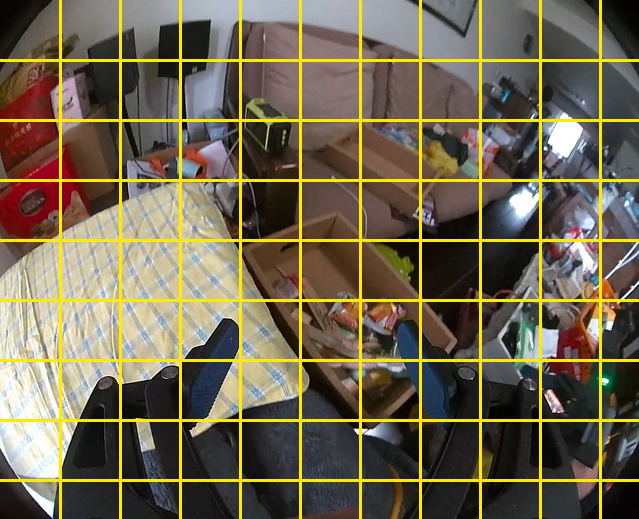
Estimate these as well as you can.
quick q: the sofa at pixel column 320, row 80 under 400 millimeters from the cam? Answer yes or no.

No.

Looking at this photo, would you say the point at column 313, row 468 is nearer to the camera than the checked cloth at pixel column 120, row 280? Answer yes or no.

Yes.

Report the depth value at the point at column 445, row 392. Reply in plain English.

The point at column 445, row 392 appears at a camera distance of 63 millimeters.

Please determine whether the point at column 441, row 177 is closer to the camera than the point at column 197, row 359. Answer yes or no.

No.

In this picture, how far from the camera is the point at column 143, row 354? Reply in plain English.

Measured from the camera, the point at column 143, row 354 is 215 millimeters away.

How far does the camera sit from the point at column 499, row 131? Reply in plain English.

Measured from the camera, the point at column 499, row 131 is 1631 millimeters away.

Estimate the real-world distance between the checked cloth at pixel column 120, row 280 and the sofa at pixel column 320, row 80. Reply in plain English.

Taking depth into account, the checked cloth at pixel column 120, row 280 and the sofa at pixel column 320, row 80 are 893 millimeters apart.

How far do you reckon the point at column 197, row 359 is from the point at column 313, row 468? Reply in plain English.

The Euclidean distance from the point at column 197, row 359 to the point at column 313, row 468 measures 241 millimeters.

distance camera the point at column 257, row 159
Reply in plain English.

The distance between the camera and the point at column 257, row 159 comes out to 535 millimeters.

